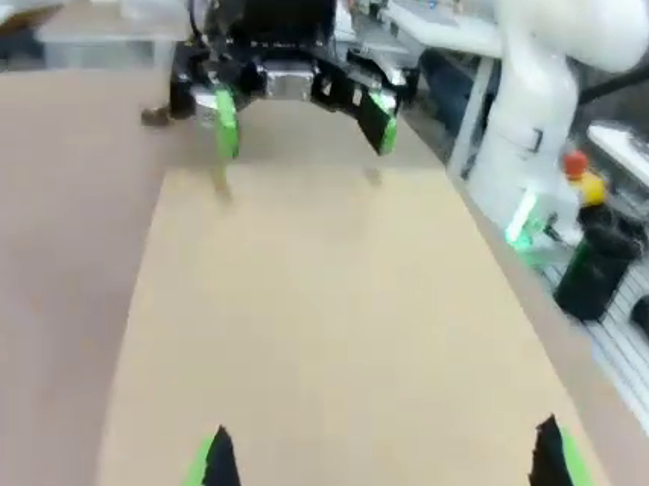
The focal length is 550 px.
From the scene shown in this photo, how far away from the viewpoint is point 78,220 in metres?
0.42

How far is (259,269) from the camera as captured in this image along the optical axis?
0.26 m

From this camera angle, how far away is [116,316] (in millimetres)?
345

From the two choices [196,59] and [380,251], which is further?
[196,59]

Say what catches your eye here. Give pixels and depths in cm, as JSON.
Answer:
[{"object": "flat lid", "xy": [319, 328], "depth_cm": 22.9}]

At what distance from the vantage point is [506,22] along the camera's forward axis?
68.7 centimetres

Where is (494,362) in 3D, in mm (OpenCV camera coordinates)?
(71, 49, 217)

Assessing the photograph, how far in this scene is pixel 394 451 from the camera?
0.18 metres

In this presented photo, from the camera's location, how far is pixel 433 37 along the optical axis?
5.431 feet

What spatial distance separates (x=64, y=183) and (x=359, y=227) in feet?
1.03

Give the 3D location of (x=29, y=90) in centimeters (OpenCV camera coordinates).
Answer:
(-38.6, -20.3, 63.2)

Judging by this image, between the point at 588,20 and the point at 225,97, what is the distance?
475mm

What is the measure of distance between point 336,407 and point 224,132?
16.9 centimetres

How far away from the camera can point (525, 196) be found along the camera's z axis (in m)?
0.74

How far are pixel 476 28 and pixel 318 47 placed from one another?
1706 millimetres

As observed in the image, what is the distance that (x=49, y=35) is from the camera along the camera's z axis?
4.430 feet

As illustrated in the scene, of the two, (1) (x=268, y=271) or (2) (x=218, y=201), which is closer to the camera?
(1) (x=268, y=271)

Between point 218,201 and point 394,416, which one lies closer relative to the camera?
point 394,416
